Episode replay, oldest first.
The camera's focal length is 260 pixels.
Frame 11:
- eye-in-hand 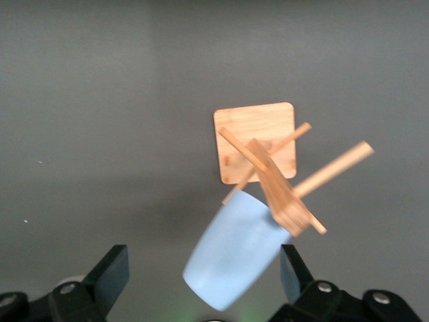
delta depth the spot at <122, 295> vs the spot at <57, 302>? Roughly 559 millimetres.
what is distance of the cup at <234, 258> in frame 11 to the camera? Roughly 248 millimetres.
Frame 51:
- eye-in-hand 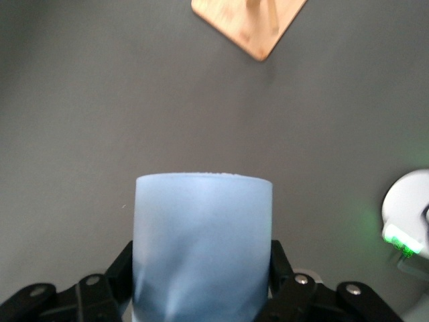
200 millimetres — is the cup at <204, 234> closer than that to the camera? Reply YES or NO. YES.
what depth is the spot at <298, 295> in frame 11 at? Roughly 114 millimetres.
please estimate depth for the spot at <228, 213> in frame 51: Roughly 111 millimetres.
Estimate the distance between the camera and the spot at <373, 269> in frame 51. Roughly 598 millimetres.
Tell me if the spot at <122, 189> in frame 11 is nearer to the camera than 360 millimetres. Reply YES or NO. NO.
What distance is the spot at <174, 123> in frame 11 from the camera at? Roughly 547 millimetres.
